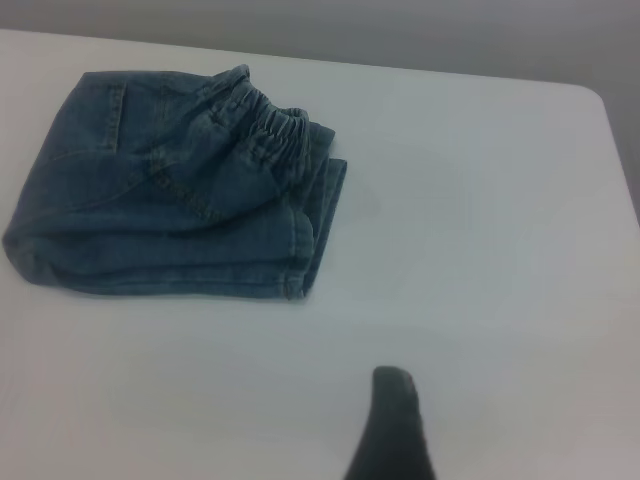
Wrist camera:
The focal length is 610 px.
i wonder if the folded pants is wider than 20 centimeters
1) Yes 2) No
1
